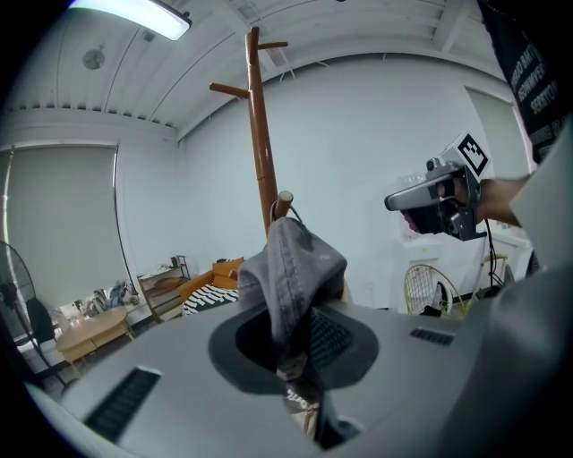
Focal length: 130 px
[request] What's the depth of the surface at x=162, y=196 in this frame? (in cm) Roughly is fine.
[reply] 157 cm
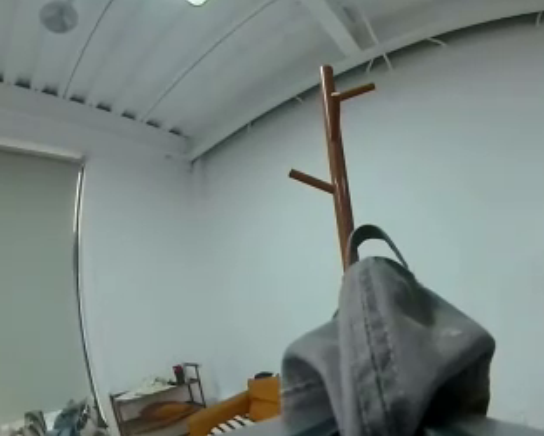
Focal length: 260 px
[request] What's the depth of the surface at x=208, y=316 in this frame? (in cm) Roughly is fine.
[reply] 246 cm
